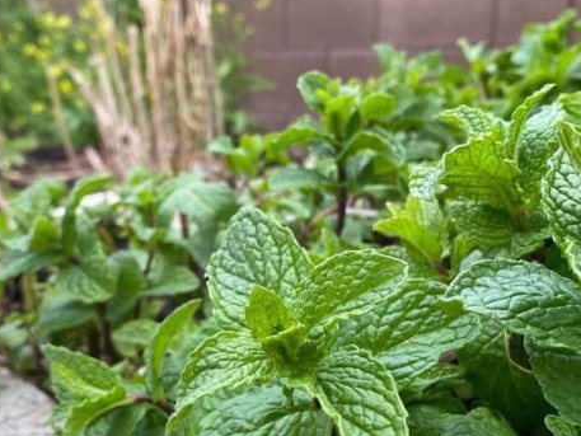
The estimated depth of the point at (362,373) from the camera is 3.5 feet.
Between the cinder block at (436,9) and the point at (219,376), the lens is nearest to the point at (219,376).
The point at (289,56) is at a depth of 15.4 feet.
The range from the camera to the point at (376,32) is 13.6 feet.
